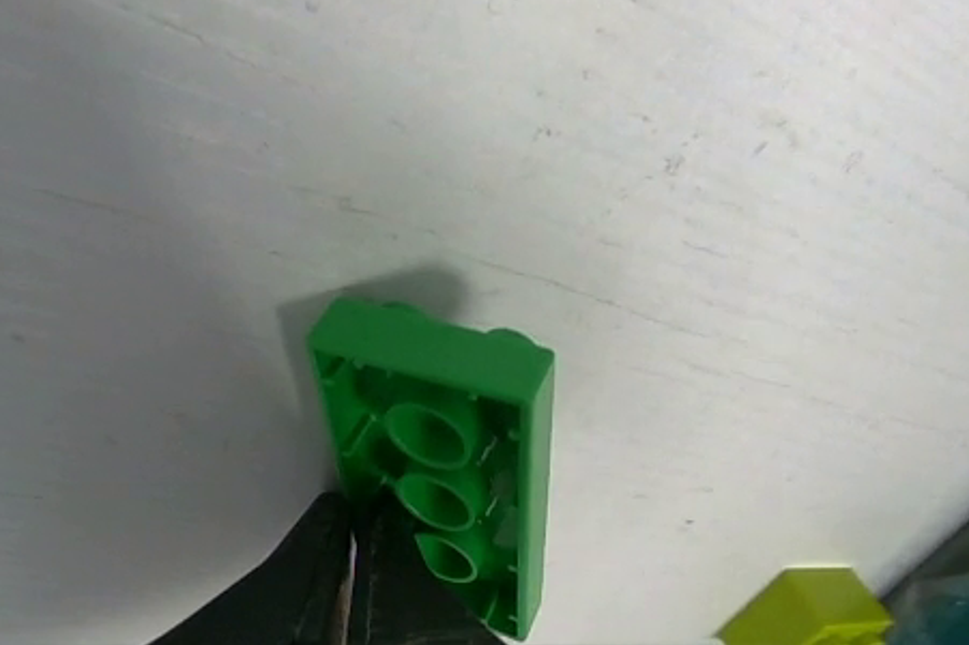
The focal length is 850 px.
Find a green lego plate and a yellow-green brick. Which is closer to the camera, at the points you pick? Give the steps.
Green lego plate: pixel (439, 407), depth ≈ 11.2 cm
Yellow-green brick: pixel (817, 611), depth ≈ 22.9 cm
Comparison: 11.2 < 22.9
Closer to the camera: green lego plate
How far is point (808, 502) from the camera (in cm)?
21.1
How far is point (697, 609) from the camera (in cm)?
23.6
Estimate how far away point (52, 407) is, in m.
0.117
